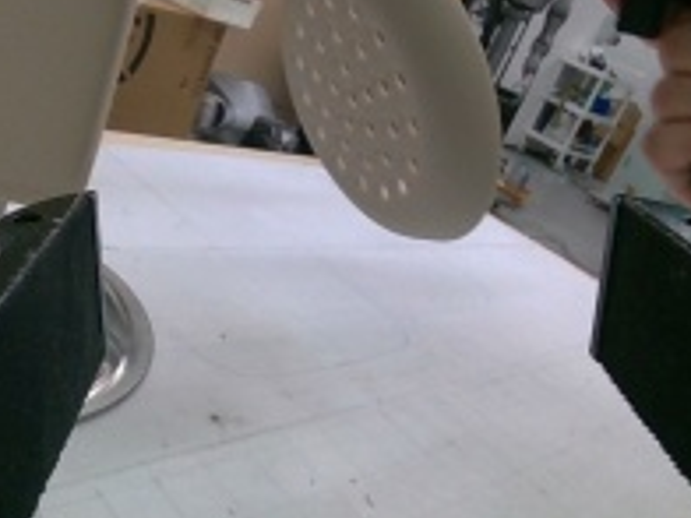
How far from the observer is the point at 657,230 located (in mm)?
96

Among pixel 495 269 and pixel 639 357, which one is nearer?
pixel 639 357

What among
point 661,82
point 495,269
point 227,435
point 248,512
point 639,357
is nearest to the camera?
point 639,357

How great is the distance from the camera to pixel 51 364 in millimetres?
82

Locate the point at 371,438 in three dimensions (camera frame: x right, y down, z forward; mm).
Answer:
(9, 69, 304)

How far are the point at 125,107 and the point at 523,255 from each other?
4.944 feet

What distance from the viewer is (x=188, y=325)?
0.318 metres

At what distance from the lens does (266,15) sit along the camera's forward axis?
3.175 metres

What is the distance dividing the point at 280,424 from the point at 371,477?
0.124ft

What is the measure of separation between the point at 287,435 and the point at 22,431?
0.212m

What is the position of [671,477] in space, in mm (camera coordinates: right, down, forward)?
(157, 105, 392)

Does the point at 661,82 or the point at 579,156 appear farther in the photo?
the point at 579,156

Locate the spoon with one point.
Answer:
(396,86)

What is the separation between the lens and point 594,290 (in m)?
0.660

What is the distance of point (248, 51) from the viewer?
319.3 centimetres

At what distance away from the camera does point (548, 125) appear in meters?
5.200

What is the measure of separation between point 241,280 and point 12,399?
311 mm

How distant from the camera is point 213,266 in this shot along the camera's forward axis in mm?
382
